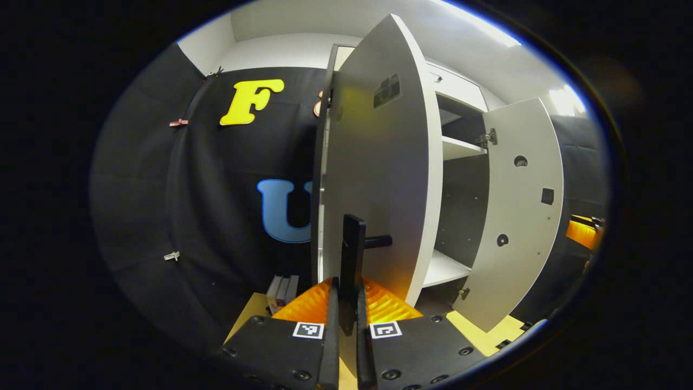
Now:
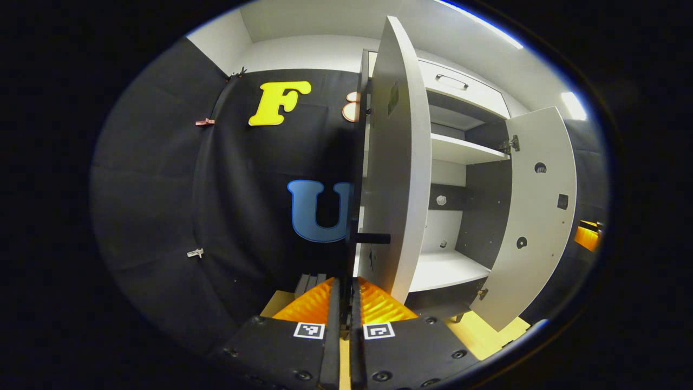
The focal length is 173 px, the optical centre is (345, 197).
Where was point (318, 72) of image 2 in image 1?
[291, 70]
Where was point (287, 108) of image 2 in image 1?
[258, 107]
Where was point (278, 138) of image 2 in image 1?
[248, 137]
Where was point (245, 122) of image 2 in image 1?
[217, 122]
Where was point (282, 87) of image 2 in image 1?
[255, 86]
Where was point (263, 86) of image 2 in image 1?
[236, 86]
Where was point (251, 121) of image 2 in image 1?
[222, 121]
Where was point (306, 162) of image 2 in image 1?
[275, 161]
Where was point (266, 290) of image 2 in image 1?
[242, 292]
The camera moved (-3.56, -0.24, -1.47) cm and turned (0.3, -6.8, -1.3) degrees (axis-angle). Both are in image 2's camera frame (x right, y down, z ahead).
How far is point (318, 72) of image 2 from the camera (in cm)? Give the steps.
In image 1: (291, 70)
Lens distortion: too large to triangulate
Depth ≈ 66.7 cm
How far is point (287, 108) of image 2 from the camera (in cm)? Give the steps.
In image 1: (258, 107)
Lens distortion: too large to triangulate
Depth ≈ 65.0 cm
